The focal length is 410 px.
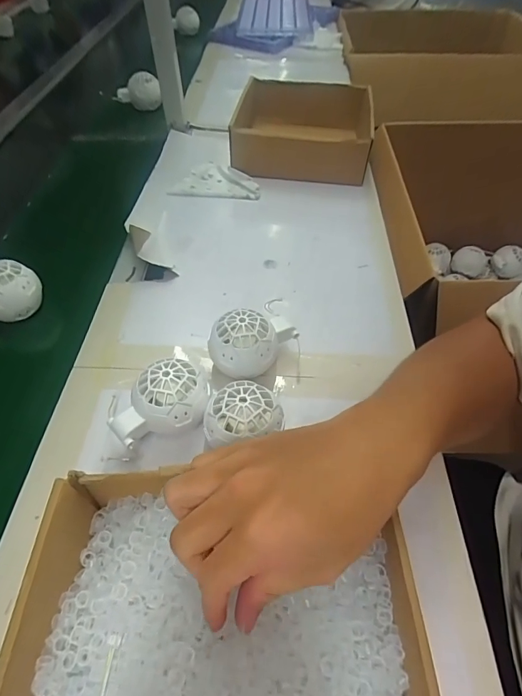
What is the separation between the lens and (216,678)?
22.1 centimetres

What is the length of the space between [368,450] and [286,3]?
1446mm

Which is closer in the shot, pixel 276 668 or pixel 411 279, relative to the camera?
pixel 276 668

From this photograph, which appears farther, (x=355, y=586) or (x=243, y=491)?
(x=355, y=586)

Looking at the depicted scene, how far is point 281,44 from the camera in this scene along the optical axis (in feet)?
3.252

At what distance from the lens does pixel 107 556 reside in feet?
0.866

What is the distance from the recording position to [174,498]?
230mm

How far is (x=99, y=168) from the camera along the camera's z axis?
0.684 metres

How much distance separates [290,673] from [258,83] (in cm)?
75.5

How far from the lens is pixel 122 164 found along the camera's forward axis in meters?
0.686

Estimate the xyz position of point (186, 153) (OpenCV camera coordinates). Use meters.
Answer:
(-0.119, -0.309, 0.651)

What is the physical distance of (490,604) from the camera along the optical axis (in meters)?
0.523

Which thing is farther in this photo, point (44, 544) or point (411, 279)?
point (411, 279)

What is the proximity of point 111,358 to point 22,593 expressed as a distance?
0.722 ft

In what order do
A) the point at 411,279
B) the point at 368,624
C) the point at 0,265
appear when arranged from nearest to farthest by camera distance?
the point at 368,624 → the point at 0,265 → the point at 411,279

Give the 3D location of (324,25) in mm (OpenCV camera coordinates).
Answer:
(158, -803, 1018)

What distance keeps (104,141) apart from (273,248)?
42.2cm

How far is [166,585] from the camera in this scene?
245 millimetres

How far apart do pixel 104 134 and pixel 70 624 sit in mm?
749

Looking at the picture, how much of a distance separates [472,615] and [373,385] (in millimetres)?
185

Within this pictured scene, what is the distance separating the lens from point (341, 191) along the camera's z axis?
58.1 centimetres

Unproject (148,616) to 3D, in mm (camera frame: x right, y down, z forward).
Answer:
(-65, 154, 235)

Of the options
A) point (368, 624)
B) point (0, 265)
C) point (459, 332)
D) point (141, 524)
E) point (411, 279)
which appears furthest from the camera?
point (411, 279)
